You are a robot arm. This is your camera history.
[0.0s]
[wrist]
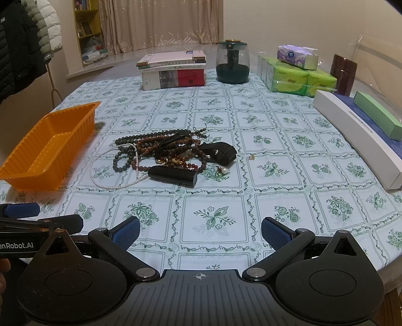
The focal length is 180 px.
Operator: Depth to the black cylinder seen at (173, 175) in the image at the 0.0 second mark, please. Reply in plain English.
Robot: 11.2 inches.
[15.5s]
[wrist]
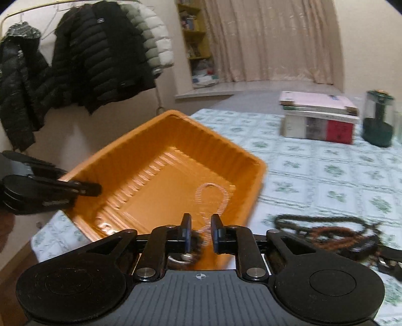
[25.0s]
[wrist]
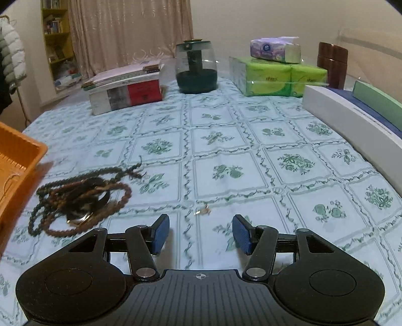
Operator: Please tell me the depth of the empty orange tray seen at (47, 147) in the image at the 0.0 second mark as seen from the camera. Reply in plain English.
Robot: Maybe 15.1 inches.
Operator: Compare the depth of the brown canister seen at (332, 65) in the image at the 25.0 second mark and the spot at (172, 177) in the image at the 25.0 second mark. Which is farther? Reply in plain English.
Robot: I think the brown canister seen at (332, 65) in the image at the 25.0 second mark.
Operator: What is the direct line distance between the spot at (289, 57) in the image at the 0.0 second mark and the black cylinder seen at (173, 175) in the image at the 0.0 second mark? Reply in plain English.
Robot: About 24.8 inches.
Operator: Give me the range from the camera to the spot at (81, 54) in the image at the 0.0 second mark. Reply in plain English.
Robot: Approximately 54.6 inches.
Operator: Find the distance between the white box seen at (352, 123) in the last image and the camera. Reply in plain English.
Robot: 9.6 inches, roughly.
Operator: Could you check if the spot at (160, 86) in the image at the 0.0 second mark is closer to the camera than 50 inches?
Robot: Yes.
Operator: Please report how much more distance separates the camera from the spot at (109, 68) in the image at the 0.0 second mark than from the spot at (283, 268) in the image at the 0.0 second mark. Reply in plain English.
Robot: The spot at (109, 68) in the image at the 0.0 second mark is 49.7 inches farther back.
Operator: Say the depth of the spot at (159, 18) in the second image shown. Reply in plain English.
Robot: Somewhere near 34.7 inches.
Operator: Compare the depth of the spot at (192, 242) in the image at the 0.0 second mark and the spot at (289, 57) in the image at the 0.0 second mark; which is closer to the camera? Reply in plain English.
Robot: It's the spot at (192, 242) in the image at the 0.0 second mark.
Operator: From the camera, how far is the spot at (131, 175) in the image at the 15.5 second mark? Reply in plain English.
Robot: The depth is 11.2 inches.
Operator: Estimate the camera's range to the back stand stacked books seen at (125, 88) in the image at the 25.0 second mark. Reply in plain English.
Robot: Around 18.2 inches.
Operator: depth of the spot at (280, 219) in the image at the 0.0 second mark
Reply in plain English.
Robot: Depth: 9.2 inches.
